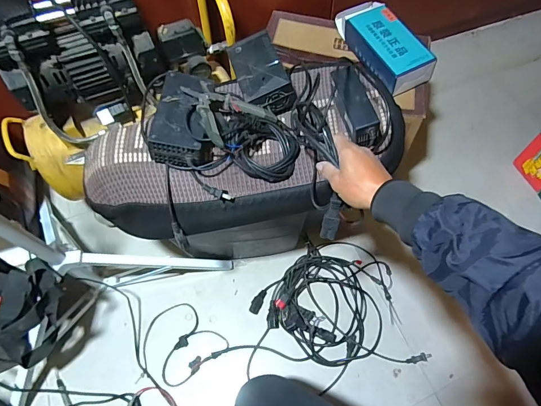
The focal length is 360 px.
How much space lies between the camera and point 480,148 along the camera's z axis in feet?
3.624

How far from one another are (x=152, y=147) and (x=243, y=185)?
0.165 m

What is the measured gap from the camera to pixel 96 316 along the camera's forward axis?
36.91 inches

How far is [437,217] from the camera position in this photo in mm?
388

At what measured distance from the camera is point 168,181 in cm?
68.2

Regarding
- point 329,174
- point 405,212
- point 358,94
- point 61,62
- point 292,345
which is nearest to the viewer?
point 405,212

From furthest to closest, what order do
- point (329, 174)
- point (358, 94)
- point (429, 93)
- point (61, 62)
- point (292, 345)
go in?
point (429, 93), point (292, 345), point (61, 62), point (358, 94), point (329, 174)

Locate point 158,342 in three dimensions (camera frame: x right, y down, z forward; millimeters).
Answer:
(-262, 331, 888)

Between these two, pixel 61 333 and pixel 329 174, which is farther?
pixel 61 333

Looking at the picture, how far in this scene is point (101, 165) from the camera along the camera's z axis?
69.0 cm

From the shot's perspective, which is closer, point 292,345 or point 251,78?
point 251,78

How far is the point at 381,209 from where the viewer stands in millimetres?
452

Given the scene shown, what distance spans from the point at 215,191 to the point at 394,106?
38.1 centimetres

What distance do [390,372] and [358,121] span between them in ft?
1.960

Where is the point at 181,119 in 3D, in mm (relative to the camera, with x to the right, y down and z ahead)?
(-150, -145, 652)

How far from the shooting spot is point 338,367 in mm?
839

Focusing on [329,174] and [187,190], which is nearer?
[329,174]

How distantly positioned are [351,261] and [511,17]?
1228mm

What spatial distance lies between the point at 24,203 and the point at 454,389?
1.103 meters

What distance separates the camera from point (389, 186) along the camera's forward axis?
0.453 m

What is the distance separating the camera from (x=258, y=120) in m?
0.664

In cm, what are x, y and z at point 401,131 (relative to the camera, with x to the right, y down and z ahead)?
(25.9, -14.1, 69.5)

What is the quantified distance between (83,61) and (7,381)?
0.705 metres
